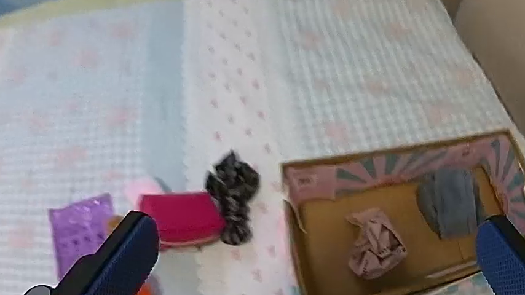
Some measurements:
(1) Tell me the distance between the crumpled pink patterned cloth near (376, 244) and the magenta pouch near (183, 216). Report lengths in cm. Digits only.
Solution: 21.9
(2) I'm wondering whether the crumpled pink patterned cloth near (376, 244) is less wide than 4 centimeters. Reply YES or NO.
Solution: NO
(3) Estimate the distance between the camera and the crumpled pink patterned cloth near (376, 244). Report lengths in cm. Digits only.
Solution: 39.8
